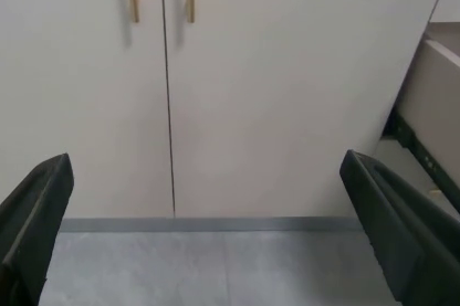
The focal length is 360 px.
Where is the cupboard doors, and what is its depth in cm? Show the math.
Position in the image: (273, 88)
Edge pixels: (169, 97), (395, 97)
Apparent span = 395 − 169 = 226 px
Physical span ≈ 41.4 cm
Depth = focal length × physical span ÷ apparent span = 360 × 41.4 ÷ 226 = 65.9 cm
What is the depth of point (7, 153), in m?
0.73
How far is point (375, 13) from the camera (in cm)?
55.8
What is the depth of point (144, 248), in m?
0.96
